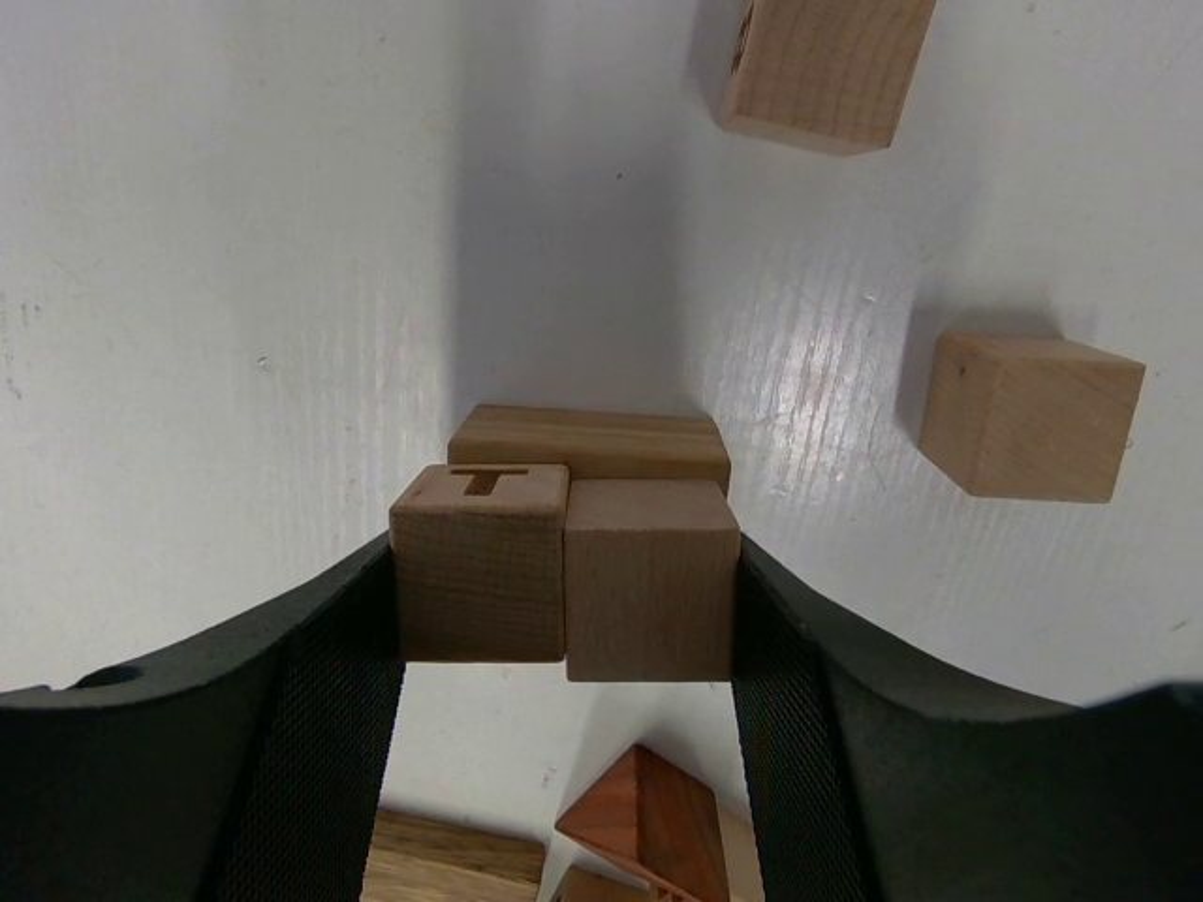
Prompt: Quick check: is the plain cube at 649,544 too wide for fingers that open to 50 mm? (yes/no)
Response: No.

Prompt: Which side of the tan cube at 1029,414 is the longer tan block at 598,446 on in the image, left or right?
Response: left

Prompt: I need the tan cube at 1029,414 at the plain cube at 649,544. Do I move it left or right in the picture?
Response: left

